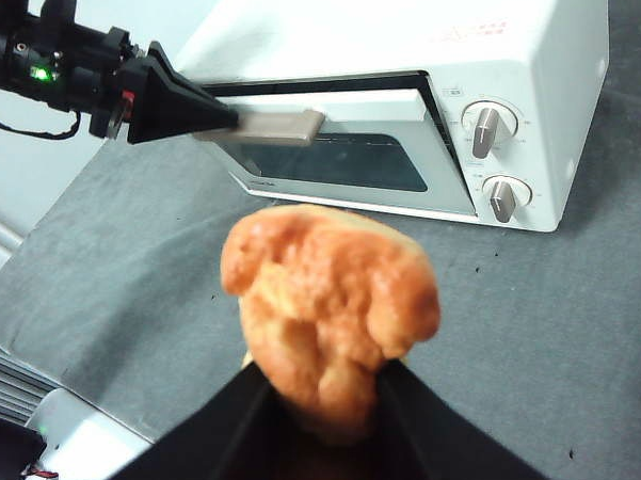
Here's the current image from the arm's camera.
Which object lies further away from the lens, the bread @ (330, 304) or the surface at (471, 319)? The surface at (471, 319) is further.
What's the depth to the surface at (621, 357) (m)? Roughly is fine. Somewhere near 0.35 m.
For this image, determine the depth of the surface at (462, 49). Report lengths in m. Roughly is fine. Looks like 0.30 m.
